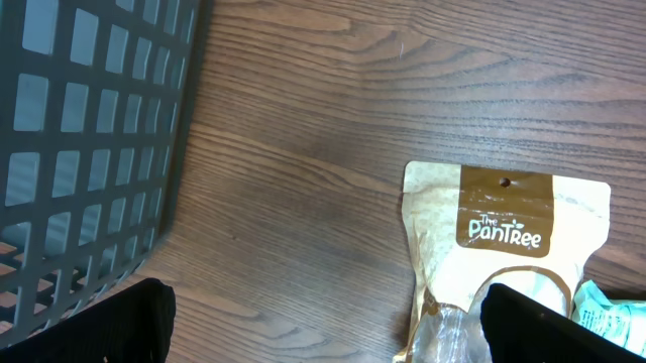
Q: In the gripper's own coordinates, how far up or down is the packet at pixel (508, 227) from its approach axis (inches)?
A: Go 2.6 inches down.
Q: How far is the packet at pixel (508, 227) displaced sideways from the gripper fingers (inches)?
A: About 5.5 inches to the right, I think.
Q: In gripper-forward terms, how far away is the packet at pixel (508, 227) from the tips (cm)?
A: Around 13.6 centimeters forward.
